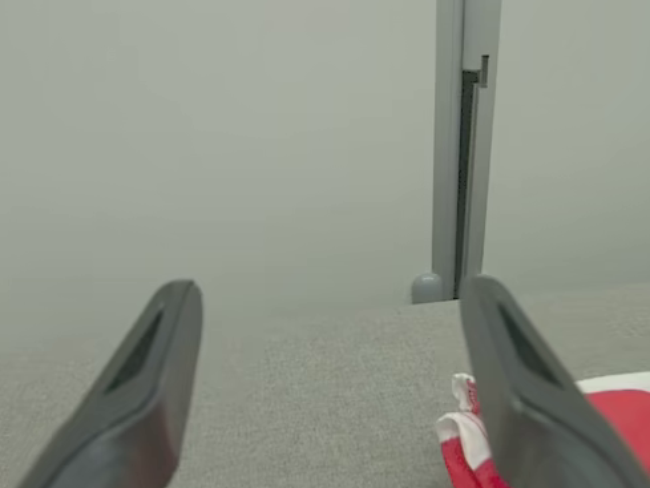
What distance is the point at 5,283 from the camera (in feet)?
2.508

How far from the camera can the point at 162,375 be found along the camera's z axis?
8.2 cm

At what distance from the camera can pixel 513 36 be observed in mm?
692

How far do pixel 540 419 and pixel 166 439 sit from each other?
46mm

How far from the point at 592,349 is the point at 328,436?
0.598 ft

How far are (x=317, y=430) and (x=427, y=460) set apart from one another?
0.206ft

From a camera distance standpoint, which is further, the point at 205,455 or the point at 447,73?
the point at 447,73

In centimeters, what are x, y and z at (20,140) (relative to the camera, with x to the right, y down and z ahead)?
(-32.3, -11.0, 70.3)

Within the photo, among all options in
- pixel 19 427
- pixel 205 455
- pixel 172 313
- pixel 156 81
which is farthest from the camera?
pixel 156 81

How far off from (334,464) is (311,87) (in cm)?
47.7

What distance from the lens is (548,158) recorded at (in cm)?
74.8

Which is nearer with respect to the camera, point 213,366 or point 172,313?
point 172,313

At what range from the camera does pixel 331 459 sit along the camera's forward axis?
32.4cm

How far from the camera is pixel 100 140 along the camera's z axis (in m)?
0.710

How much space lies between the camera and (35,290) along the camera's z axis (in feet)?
2.527

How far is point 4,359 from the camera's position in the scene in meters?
0.465

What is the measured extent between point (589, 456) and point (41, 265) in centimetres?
77.3

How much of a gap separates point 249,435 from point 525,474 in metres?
0.284

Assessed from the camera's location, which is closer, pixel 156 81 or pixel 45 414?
pixel 45 414

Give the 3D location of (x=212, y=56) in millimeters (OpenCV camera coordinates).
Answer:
(-117, -195, 687)

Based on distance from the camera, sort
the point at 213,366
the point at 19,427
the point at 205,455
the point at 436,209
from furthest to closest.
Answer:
the point at 436,209 → the point at 213,366 → the point at 19,427 → the point at 205,455

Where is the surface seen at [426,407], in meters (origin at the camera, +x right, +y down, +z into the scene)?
(0.056, 0.091, 0.358)

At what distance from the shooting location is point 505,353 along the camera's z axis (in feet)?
0.291
